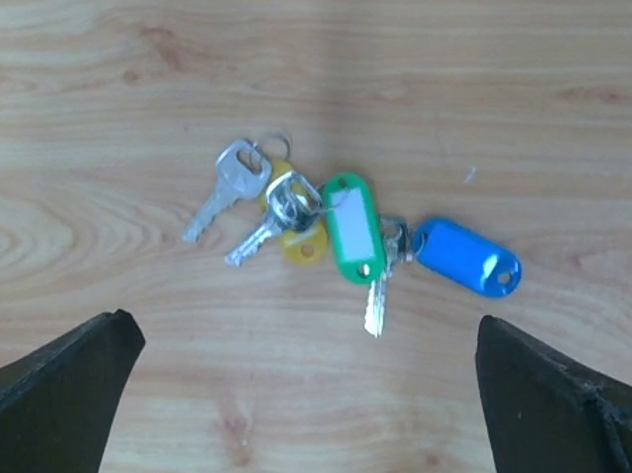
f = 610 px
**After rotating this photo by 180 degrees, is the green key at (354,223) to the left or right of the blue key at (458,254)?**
right

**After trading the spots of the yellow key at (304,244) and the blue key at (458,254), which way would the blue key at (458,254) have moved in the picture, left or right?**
left

